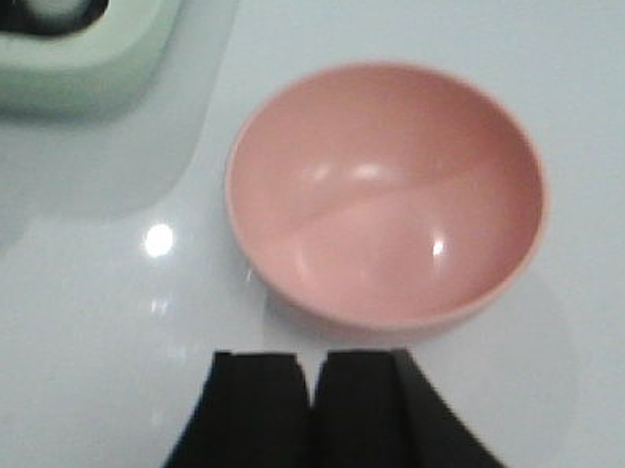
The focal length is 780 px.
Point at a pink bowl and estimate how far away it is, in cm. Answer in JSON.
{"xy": [388, 195], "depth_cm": 38.2}
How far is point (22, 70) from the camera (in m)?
0.368
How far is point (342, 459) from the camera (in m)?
0.087
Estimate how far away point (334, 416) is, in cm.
9.5
